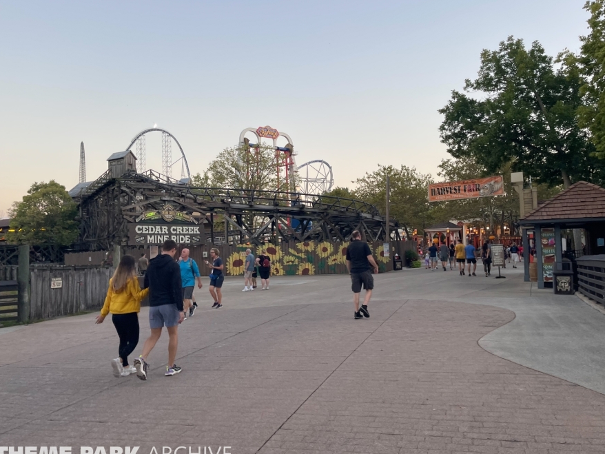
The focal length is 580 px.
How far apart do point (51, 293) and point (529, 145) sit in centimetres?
2062

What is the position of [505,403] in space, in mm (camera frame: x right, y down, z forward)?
(1906, 1655, 5453)

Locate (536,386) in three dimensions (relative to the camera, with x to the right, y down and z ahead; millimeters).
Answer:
(2428, 1658, 6014)

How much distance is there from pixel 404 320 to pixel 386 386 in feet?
16.7

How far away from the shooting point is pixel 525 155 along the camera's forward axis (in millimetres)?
26198

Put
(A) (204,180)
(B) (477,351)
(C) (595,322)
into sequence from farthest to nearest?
(A) (204,180) → (C) (595,322) → (B) (477,351)

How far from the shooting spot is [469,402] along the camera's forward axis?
217 inches

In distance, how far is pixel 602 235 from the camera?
20.1 metres

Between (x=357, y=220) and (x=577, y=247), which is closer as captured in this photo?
(x=577, y=247)

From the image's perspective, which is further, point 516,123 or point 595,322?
point 516,123

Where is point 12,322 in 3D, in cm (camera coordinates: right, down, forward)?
(-663, 218, 1353)

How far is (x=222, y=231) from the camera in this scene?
54.1 m

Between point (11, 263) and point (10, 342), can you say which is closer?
point (10, 342)

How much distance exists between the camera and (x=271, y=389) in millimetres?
6315

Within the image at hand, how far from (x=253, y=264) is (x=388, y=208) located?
17644 mm

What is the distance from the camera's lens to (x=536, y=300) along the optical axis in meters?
14.6

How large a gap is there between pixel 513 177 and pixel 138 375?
20.9 m

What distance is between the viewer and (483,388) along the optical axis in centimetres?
602

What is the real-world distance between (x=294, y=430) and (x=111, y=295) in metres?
3.41

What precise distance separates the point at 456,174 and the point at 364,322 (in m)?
45.7

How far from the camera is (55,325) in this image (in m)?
13.3

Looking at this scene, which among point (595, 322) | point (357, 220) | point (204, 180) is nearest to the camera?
point (595, 322)

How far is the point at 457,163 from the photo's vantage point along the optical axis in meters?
55.2
